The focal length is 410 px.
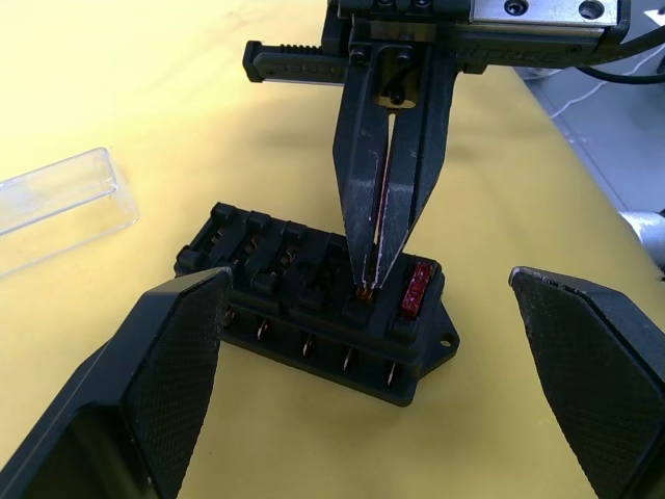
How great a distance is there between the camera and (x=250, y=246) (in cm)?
15.2

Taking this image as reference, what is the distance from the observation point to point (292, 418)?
0.435ft

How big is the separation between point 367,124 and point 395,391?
0.083 m

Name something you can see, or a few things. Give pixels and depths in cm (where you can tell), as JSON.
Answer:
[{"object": "clear cover", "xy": [58, 209]}, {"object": "fuse box", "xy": [311, 303], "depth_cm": 12.7}]

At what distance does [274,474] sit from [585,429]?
8.6 cm

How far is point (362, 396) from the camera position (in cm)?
13.6

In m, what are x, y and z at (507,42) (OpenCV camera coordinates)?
(0.055, -0.064, 0.126)

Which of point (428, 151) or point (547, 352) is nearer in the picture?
point (547, 352)

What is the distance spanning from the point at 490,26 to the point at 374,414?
126 mm

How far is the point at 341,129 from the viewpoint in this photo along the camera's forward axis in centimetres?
12.4

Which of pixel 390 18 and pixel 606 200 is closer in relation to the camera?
pixel 390 18

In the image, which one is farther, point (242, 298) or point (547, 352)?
point (242, 298)

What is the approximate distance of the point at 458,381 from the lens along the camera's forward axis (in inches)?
5.35

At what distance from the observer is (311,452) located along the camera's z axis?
12.5 cm

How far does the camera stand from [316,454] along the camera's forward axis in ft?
0.409

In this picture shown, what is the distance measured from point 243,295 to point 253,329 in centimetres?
1.6

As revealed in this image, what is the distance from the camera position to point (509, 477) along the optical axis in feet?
0.374

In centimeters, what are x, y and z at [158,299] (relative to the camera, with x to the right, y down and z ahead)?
(-3.1, 0.9, 7.4)
